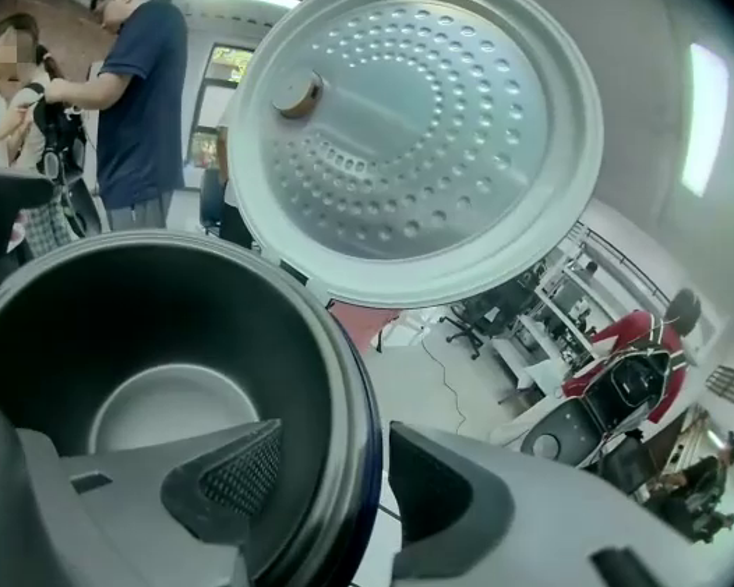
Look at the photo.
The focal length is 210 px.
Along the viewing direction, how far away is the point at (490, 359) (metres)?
About 2.45 metres.
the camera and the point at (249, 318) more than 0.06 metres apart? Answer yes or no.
Yes.
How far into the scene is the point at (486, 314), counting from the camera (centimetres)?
About 211 centimetres.
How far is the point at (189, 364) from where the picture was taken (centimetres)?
About 14 centimetres.
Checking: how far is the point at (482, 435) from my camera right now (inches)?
About 56 inches.
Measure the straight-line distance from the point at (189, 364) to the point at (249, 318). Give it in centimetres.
About 8 centimetres.
